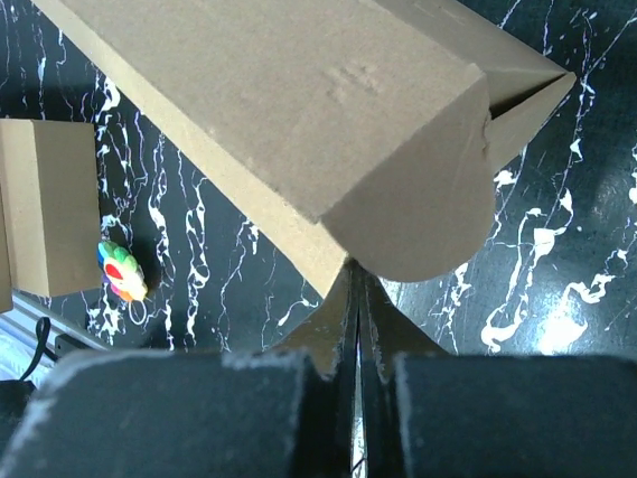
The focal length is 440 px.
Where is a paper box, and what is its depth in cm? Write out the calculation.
Pixel: (48, 167)
Edges: (50, 122), (50, 296)
Apparent size = 296 - 122 = 174 px
Physical size ≈ 17.7 cm
Distance from the camera = focal length · physical size / apparent size = 440 · 17.7 / 174 = 44.8 cm
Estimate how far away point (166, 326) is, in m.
0.465
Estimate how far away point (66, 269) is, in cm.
46.2
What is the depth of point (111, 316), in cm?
50.6
